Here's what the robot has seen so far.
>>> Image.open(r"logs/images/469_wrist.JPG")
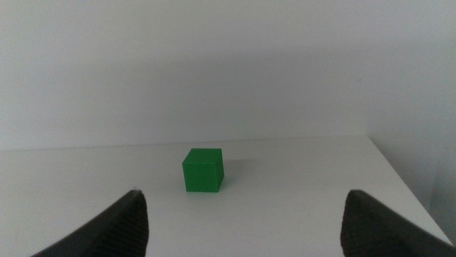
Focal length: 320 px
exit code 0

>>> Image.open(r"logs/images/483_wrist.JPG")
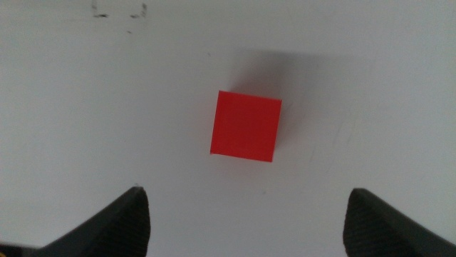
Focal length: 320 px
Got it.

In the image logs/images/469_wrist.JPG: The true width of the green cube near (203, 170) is 64mm.
